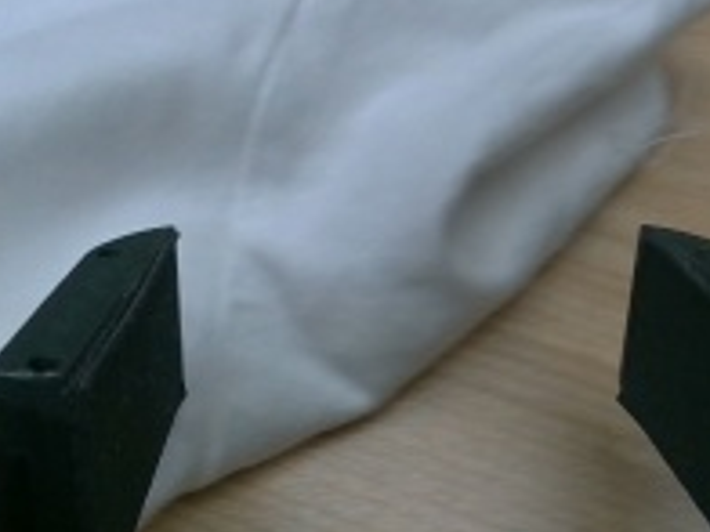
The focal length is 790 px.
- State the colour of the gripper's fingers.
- The gripper's fingers are black.
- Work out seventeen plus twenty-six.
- Forty-three
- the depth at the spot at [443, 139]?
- 11.0cm.
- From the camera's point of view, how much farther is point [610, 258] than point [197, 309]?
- 2.6cm.
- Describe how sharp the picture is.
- Soft and rather blurry
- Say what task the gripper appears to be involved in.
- Probably handling or folding cloth
